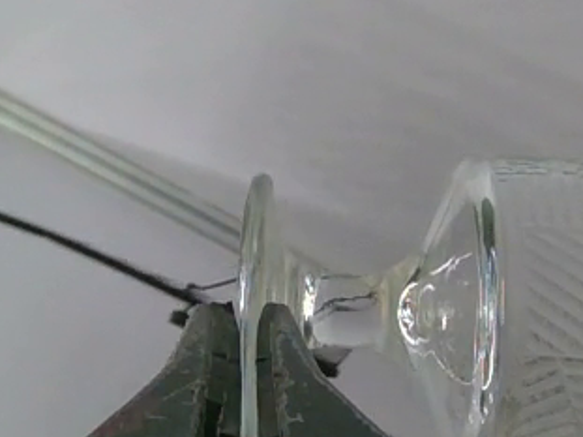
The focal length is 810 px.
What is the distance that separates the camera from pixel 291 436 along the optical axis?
0.086 m

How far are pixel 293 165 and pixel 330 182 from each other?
4.1cm

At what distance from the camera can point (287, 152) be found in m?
0.793

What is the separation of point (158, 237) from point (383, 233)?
28.9 cm

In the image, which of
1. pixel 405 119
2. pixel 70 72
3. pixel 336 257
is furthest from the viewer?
pixel 336 257

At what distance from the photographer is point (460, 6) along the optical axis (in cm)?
52.4

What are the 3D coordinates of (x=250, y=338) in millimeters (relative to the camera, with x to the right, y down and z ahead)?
(-6, 18, 122)

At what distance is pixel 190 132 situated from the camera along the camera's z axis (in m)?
0.849

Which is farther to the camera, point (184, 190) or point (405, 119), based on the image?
point (184, 190)

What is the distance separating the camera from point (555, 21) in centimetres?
49.9

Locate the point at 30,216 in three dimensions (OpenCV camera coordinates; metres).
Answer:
(-0.314, -0.003, 0.969)

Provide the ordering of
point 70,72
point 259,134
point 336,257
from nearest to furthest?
point 259,134 → point 70,72 → point 336,257

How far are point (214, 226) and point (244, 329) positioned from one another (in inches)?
33.73

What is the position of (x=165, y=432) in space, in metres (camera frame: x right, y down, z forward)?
(-0.013, 0.023, 0.086)

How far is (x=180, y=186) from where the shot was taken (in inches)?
38.42

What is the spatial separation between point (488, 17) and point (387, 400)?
57.5 cm

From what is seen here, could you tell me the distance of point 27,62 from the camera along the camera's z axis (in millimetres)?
878

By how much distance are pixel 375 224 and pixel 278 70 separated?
8.92 inches

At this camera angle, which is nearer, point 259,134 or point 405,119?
point 405,119

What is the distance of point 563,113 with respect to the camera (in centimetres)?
56.8

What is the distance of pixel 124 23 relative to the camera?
72.4 centimetres

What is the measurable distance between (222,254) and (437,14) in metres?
0.512
